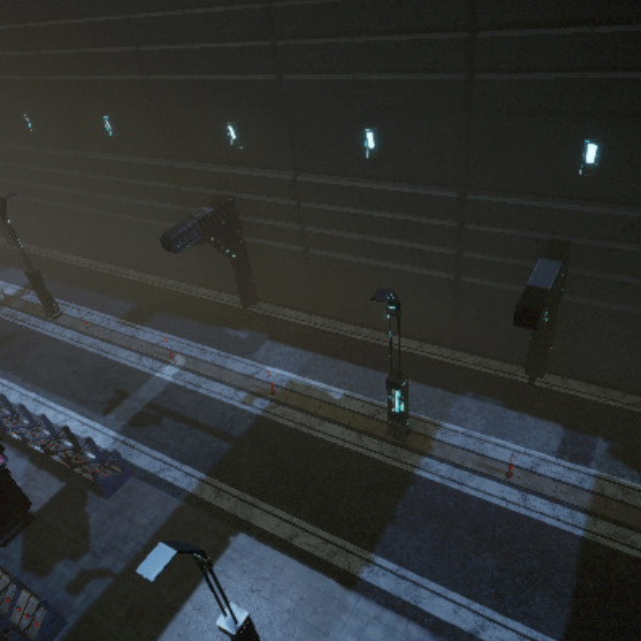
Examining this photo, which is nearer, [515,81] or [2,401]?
[515,81]

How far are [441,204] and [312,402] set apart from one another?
301 inches

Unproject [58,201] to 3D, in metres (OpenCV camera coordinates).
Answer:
(-13.49, -6.05, 27.04)

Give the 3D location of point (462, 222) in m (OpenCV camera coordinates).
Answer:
(4.43, -3.01, 16.44)

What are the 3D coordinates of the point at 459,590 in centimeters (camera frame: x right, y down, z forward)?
(329, 643, 1184)

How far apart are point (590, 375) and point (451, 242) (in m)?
6.29

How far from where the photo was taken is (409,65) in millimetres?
14402

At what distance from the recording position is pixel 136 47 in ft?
62.7

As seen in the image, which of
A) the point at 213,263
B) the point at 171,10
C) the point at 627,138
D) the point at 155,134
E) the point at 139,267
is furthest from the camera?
the point at 139,267

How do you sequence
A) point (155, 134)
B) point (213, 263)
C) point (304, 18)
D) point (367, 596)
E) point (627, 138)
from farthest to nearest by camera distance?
point (213, 263) → point (155, 134) → point (304, 18) → point (627, 138) → point (367, 596)

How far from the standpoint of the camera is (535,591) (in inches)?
458

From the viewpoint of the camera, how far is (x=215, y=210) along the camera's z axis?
64.5 feet

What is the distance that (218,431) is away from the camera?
55.6ft

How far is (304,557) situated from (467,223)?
10794 mm

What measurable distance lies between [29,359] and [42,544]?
9902 mm

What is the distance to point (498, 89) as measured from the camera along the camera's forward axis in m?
13.6

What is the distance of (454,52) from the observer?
44.8 ft

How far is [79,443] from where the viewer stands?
1726 cm

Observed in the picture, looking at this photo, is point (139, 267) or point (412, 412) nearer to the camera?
point (412, 412)

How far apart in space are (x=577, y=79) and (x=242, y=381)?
1342 cm

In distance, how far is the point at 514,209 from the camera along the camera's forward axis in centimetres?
1499

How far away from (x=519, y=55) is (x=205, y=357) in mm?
14257

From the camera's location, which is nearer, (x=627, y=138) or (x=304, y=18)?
(x=627, y=138)
